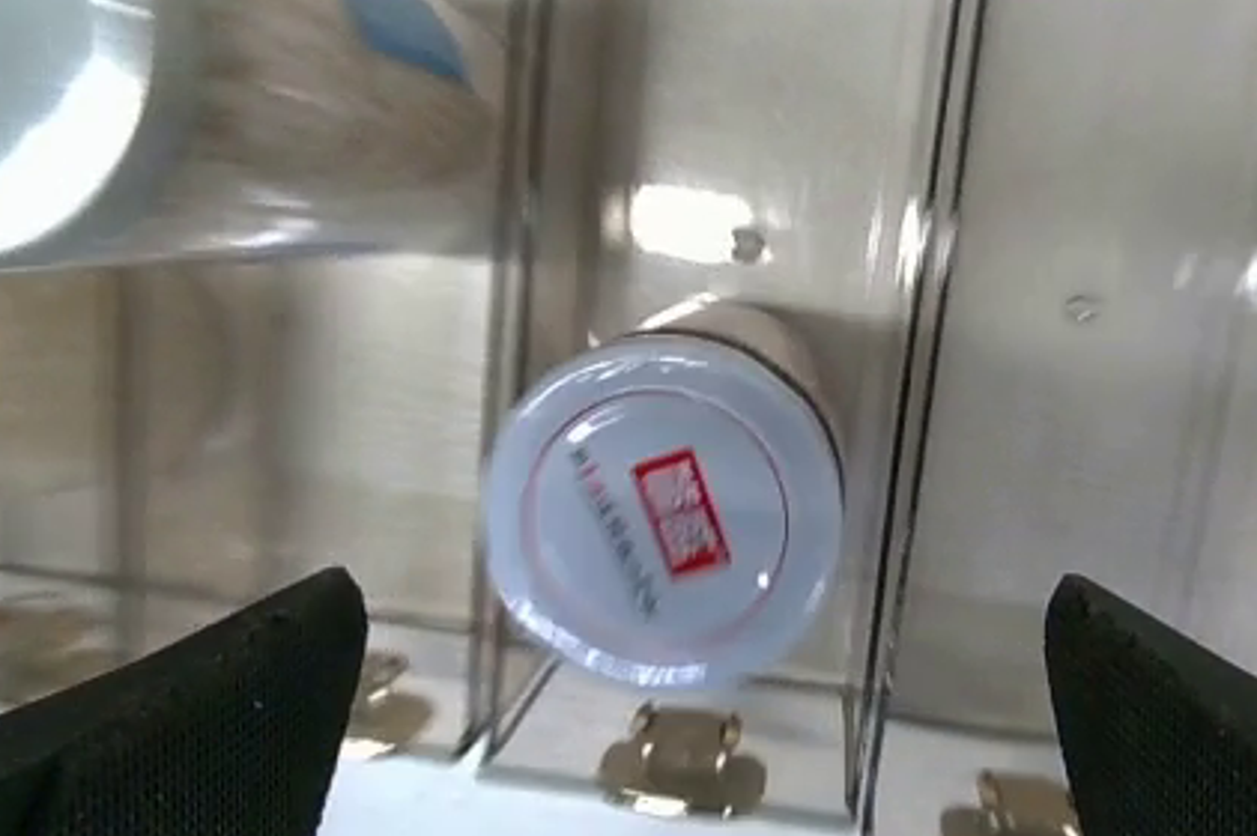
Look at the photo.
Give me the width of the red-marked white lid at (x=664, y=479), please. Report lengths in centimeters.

5.8

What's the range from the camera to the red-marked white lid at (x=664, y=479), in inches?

7.5

